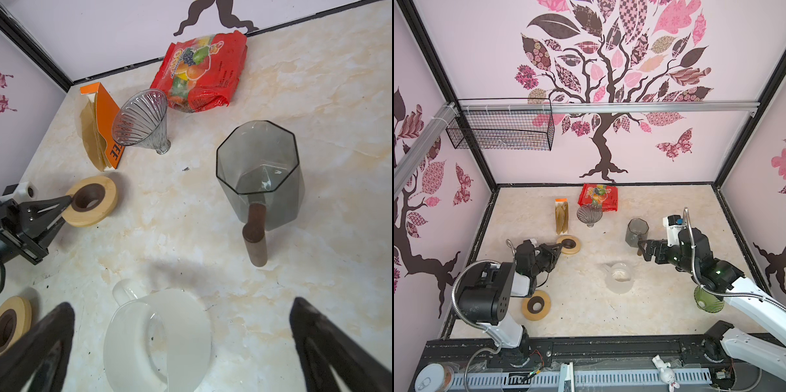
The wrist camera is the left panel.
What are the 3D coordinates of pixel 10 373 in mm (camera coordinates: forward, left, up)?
(60, 52, -47)

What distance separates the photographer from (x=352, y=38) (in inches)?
13.71

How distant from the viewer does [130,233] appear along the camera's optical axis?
37.1 cm

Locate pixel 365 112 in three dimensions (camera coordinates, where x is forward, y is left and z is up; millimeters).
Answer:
(298, -219, 103)

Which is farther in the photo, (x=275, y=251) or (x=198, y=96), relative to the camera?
(x=198, y=96)

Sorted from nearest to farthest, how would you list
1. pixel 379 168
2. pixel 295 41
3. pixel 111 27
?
pixel 379 168, pixel 295 41, pixel 111 27

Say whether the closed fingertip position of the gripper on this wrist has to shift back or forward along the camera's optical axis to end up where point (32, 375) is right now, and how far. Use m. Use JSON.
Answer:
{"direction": "back", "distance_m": 0.027}

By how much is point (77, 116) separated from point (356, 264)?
473 mm

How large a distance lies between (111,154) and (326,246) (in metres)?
0.379

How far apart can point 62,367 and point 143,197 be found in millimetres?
315

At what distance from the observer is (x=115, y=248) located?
1.216ft

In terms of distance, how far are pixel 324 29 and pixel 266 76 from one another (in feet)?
0.386

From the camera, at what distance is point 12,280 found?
44.2 cm

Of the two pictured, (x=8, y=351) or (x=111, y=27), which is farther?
(x=111, y=27)

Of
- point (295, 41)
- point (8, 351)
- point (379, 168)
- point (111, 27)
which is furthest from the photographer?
point (111, 27)

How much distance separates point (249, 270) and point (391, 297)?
130 millimetres

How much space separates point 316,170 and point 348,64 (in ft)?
0.563

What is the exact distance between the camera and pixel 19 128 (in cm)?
63.3

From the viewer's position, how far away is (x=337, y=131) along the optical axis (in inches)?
11.93

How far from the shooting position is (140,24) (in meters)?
0.517

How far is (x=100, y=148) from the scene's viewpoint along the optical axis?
0.417 metres

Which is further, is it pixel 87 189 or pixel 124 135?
pixel 87 189

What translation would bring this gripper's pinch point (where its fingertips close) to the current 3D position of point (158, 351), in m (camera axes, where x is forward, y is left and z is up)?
(0.188, 0.041, -0.137)

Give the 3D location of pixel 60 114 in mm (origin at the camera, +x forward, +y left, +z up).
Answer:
(651, 428, 239)

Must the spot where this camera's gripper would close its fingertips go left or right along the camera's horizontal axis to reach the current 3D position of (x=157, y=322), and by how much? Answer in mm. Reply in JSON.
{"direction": "left", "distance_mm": 44}

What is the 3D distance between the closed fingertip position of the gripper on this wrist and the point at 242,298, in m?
0.196

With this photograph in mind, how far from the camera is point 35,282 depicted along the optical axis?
41.3 cm
